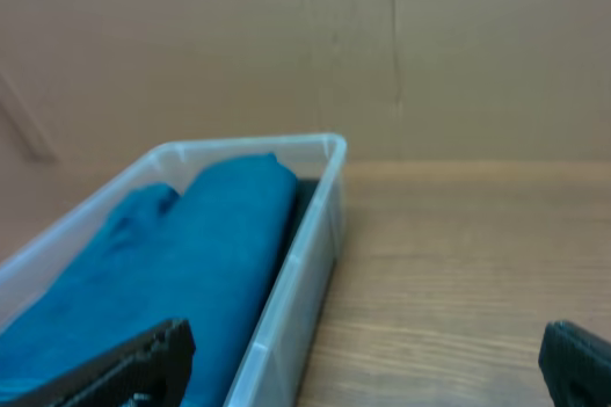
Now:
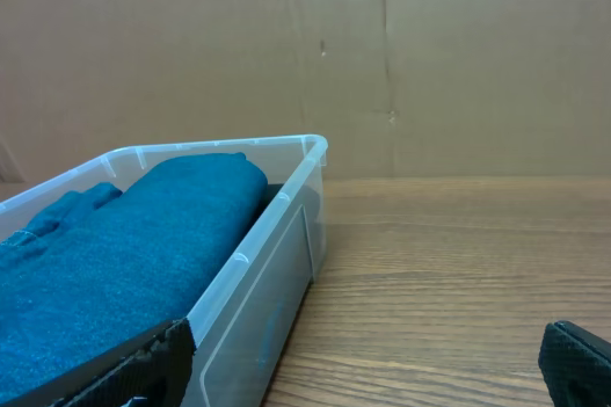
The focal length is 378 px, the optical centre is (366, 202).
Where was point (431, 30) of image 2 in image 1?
[437, 27]
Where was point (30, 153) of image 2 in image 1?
[63, 136]
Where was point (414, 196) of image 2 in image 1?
[419, 180]
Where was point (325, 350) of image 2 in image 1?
[350, 318]
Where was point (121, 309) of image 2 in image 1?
[211, 298]
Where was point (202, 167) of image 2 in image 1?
[244, 172]
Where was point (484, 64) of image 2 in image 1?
[484, 59]
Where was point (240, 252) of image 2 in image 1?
[292, 254]
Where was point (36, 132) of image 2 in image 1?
[67, 117]
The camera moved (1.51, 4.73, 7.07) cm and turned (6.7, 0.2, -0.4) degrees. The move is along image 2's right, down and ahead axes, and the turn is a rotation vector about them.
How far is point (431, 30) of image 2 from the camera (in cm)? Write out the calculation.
In image 1: (437, 27)
Lens distortion: small
With the camera's turn undone = (437, 27) rotated by (-6.7, -0.2, 0.4) degrees = (433, 79)
Parallax in y = 79 - 30 = 49 px
Pixels from centre = 79 - 202 = -123 px
Depth = (focal length × move down - pixels from centre × move ahead) / parallax = (378 × 4.73 - (-123) × 7.07) / 49 = (1787.94 - (-869.61)) / 49 = 2657.55 / 49 = 54.2 cm
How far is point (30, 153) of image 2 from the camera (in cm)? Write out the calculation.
In image 1: (63, 136)
Lens distortion: small
With the camera's turn undone = (63, 136) rotated by (-6.7, -0.2, 0.4) degrees = (65, 179)
Parallax in x = 65 - 30 = 35 px
Pixels from centre = 65 - 366 = -301 px
Depth = (focal length × move right - pixels from centre × move ahead) / parallax = (378 × 1.51 - (-301) × 7.07) / 35 = (570.78 - (-2128.07)) / 35 = 2698.85 / 35 = 77.1 cm
